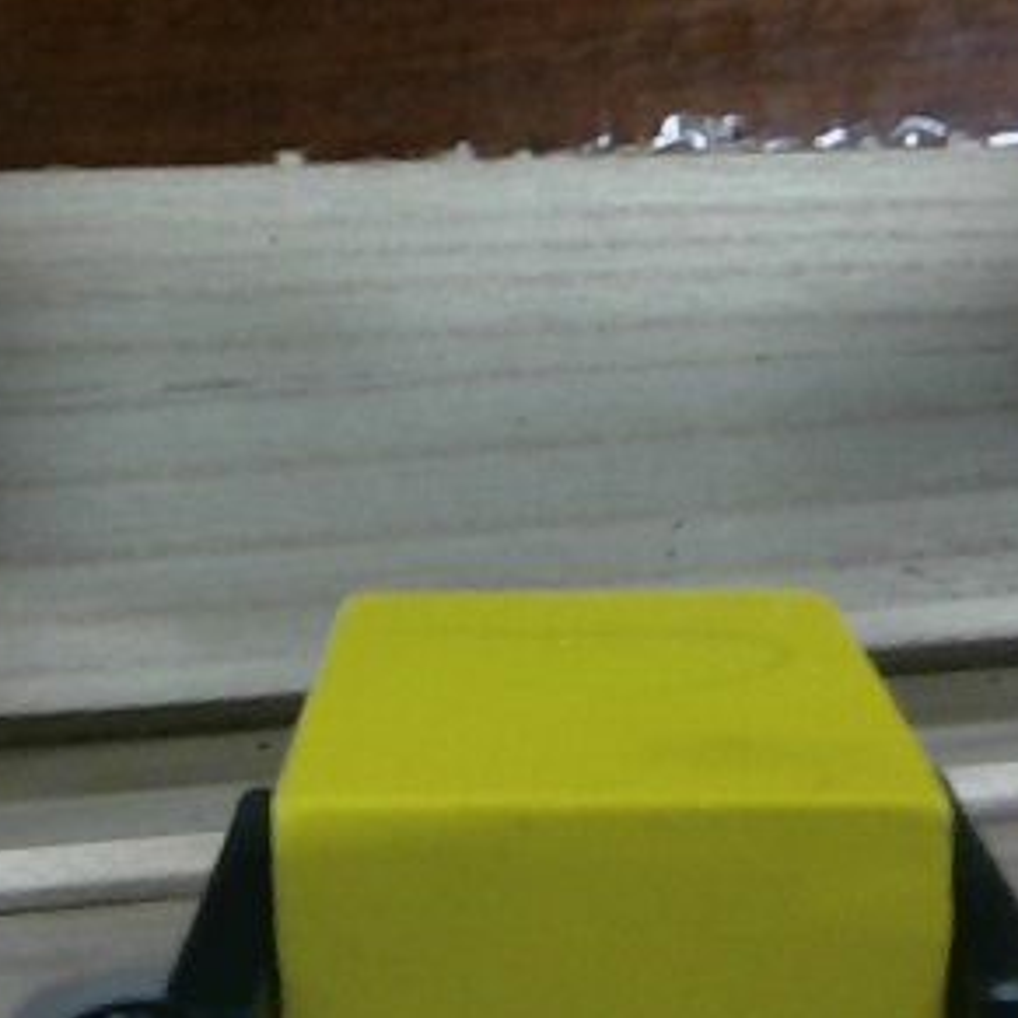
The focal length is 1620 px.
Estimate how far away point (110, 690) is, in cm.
25.9
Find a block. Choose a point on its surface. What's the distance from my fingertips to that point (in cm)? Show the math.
Where the fingertips would meet: pixel (582, 863), depth ≈ 16.0 cm
Block: pixel (613, 844), depth ≈ 11.9 cm
Forward = object depth − fingertip depth = 11.9 − 16.0 = -4.1 cm
Right of the fingertips ≈ -0.1 cm
Down from the fingertips ≈ -1.6 cm
Total distance = √(forward² + right² + down²) = √((-4.1)² + (-0.1)² + (-1.6)²) = 4.4 cm
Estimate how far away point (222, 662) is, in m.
0.261
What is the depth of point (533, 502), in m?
0.266
